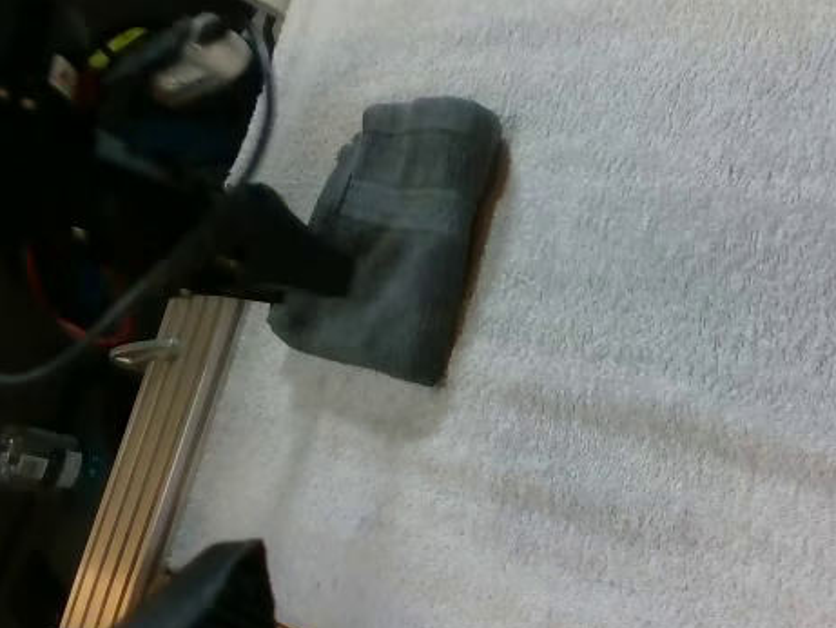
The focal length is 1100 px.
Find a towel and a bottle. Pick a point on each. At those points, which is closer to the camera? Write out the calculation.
Towel: pixel (405, 187), depth ~ 59.0 cm
Bottle: pixel (9, 456), depth ~ 124.8 cm
Compare the depths: 59.0 < 124.8
Closer: towel
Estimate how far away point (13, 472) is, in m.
1.254
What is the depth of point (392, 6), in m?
0.709
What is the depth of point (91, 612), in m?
0.734
